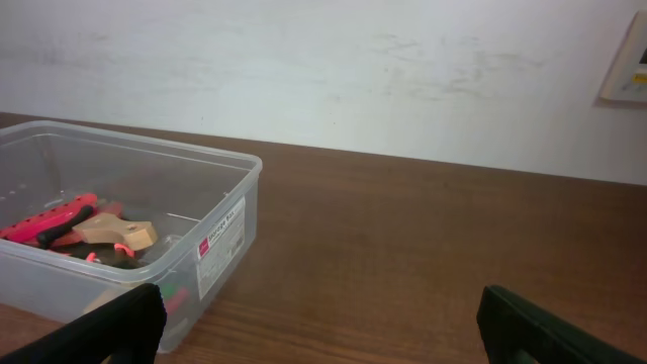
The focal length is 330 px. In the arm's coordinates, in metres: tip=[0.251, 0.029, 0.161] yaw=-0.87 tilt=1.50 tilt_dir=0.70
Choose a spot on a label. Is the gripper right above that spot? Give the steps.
Label: pixel (218, 248)
Spot straight below the gripper: below the image
Gap right in the image ≈ -0.084 m
Gap up in the image ≈ 0.157 m
Image right, in the arm's axes = (cos(yaw), sin(yaw)) = (cos(-0.87), sin(-0.87)) = (0.645, -0.764)
Image up, in the arm's axes = (-sin(yaw), cos(yaw)) = (0.764, 0.645)
Move = gap right × image right + gap up × image up = -0.084 × (0.645, -0.764) + 0.157 × (0.764, 0.645) = (0.066, 0.165) m
New position = tip + move = (0.251, 0.029) + (0.066, 0.165) = (0.317, 0.194) m
Distance to move = √(0.066² + 0.165²) = 0.178 m
Lined up (within 0.02 m)? 0.178 ≥ 0.02, so no
